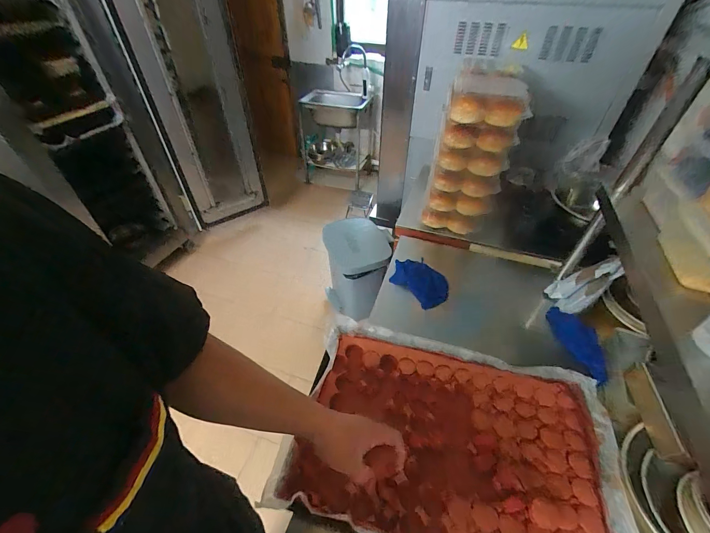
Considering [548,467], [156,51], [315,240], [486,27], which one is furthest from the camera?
[315,240]

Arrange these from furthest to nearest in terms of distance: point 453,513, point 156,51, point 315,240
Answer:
1. point 315,240
2. point 156,51
3. point 453,513

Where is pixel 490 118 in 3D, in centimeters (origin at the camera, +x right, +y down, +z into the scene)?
(37.7, -41.1, 87.4)

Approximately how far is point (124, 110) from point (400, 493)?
6.580 feet

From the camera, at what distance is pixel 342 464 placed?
17.03 inches

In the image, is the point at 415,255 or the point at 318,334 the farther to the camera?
the point at 318,334

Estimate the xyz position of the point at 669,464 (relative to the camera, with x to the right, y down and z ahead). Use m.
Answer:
(0.556, 0.350, 0.556)

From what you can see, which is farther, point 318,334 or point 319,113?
point 319,113

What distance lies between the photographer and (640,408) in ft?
2.033

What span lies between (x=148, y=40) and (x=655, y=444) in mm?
2225

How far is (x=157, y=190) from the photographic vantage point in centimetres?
189.4

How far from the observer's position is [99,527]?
19.6cm

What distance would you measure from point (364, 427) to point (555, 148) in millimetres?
1227

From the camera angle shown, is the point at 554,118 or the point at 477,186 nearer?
the point at 477,186

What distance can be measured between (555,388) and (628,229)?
1.427 feet

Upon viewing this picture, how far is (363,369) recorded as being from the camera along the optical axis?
750 mm

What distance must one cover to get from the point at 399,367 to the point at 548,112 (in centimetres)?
112.7

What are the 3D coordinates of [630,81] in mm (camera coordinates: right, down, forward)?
(957, -642, 1092)

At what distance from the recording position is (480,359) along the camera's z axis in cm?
75.9

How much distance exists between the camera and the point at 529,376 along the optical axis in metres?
0.729

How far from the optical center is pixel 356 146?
8.498 feet

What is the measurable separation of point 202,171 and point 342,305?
1199 millimetres

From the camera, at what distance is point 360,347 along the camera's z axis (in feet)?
2.575
